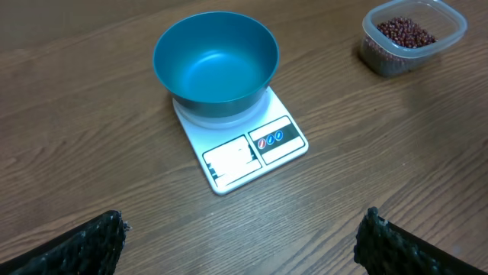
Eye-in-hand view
Which is nearer the gripper, the white scale at x=255, y=148 or the blue bowl at x=216, y=61?
The white scale
